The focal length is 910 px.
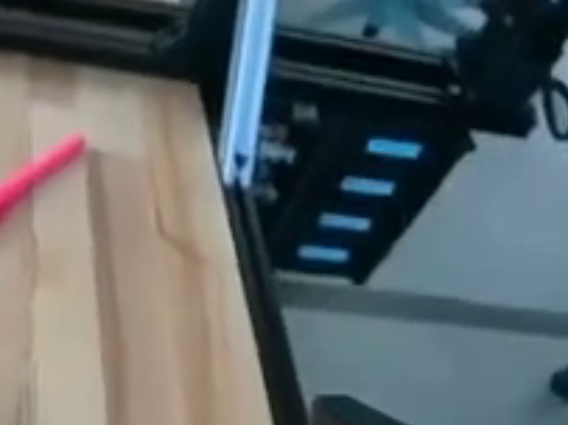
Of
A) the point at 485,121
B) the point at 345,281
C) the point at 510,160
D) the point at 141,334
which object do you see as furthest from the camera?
the point at 510,160

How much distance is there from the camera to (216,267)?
0.57 meters

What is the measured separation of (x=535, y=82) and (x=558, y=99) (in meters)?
0.04

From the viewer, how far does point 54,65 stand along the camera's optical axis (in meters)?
0.66

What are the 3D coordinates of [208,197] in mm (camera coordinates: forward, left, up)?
(621, 53, 10)

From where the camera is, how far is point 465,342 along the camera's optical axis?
197.6 cm

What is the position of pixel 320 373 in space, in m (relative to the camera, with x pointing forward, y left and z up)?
(1.750, -0.061, -0.303)

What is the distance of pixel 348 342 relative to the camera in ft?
6.04

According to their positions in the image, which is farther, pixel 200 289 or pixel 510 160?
pixel 510 160

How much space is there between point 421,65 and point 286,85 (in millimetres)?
136

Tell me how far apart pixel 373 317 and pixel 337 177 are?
116.5 cm

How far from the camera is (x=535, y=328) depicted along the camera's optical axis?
2097mm

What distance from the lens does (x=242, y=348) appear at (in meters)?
0.54

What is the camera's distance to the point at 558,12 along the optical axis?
28.91 inches

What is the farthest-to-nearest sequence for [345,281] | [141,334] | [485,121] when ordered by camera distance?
[345,281], [485,121], [141,334]

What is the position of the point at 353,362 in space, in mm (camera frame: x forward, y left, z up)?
(1808, -125, -289)

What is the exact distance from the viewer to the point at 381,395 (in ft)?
5.83

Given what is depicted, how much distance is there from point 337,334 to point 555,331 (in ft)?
1.76

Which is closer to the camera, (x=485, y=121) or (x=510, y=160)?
(x=485, y=121)

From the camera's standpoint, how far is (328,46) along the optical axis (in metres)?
0.78

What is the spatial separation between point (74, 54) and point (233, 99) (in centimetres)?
12.5

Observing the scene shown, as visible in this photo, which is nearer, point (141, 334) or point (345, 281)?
point (141, 334)

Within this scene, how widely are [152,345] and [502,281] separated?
1.75 metres
